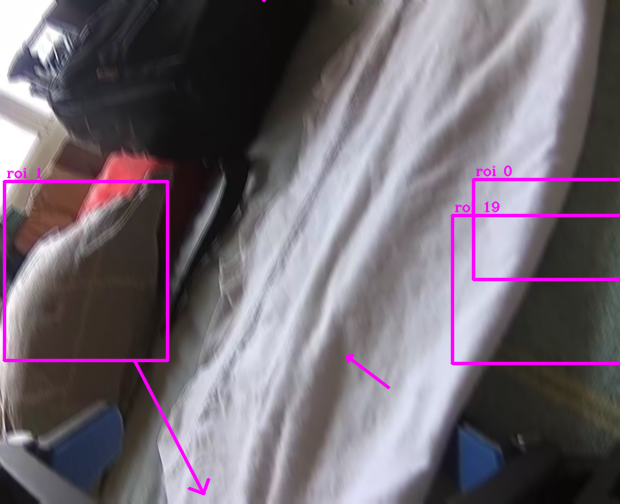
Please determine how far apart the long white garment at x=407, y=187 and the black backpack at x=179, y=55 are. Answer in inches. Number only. 14.8
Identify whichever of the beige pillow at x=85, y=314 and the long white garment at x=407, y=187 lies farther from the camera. beige pillow
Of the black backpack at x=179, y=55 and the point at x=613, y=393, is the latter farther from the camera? nope
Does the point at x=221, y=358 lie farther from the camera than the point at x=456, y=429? yep
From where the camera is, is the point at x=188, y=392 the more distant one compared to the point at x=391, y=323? yep
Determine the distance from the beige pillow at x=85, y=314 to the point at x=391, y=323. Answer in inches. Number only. 17.9
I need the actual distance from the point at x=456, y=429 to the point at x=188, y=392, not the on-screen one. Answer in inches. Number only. 10.1
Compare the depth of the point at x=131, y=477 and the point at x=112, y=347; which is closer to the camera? point at x=131, y=477
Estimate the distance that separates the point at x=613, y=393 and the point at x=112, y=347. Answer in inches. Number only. 20.4
